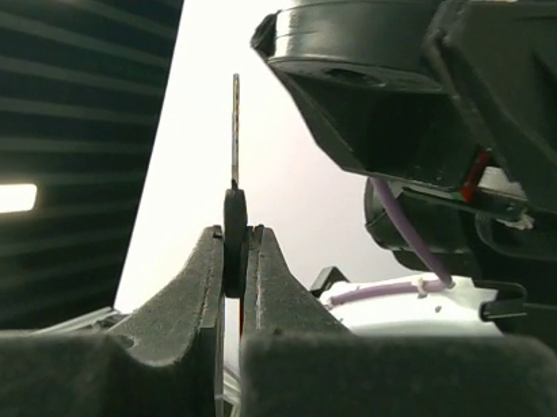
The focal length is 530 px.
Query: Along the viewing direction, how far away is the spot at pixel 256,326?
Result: 8.0 cm
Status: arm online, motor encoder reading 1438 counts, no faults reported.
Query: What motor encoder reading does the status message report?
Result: The motor encoder reading is 1438 counts.
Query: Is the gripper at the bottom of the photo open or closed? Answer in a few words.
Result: Closed on a thin object
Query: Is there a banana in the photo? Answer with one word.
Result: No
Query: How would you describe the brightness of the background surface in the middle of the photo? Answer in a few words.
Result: Very bright, nearly washed out
